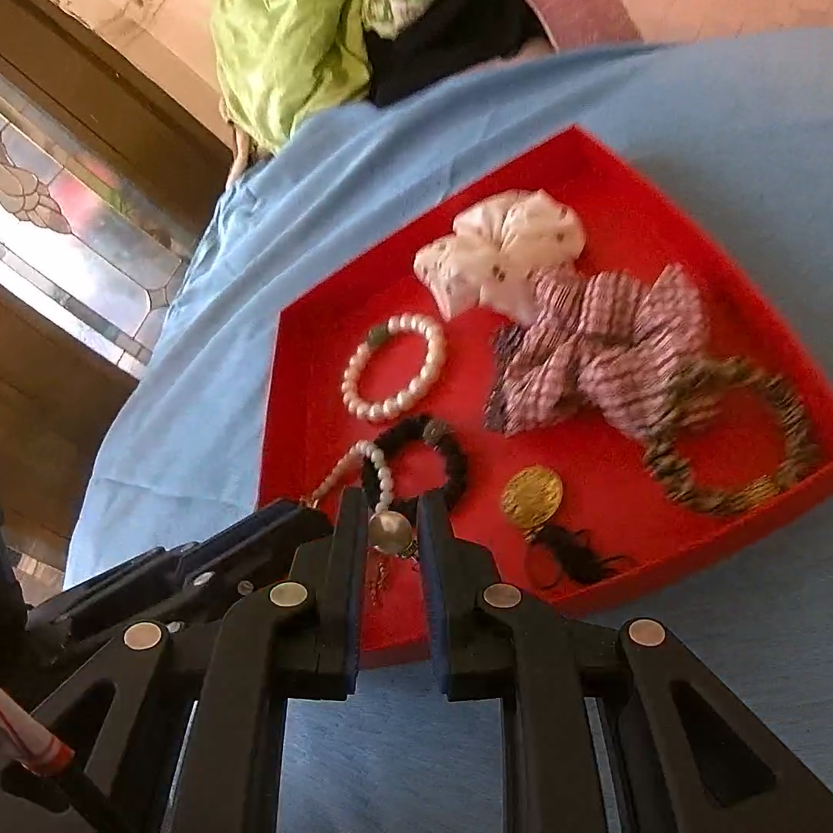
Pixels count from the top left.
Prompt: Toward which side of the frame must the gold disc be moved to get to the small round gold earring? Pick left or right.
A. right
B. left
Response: B

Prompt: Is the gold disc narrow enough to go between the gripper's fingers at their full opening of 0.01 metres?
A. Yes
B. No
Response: B

